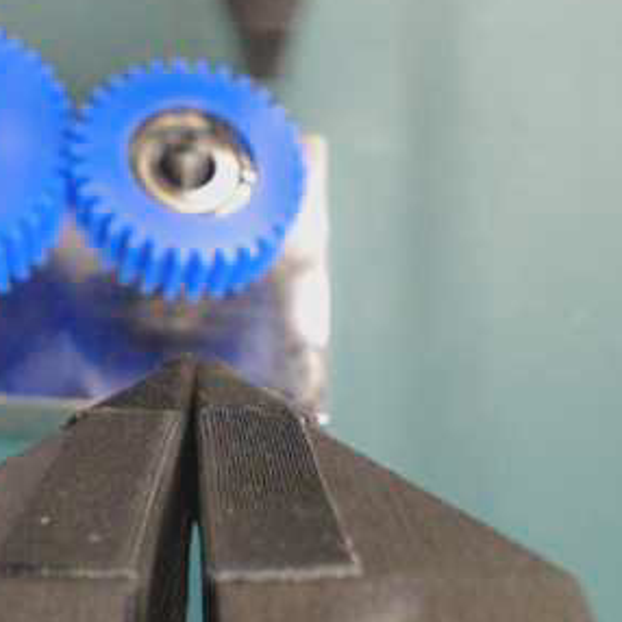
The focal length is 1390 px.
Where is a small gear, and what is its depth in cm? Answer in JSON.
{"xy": [185, 157], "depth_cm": 33.7}
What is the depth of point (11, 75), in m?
0.35
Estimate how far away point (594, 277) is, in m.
0.42
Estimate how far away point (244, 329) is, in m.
0.38
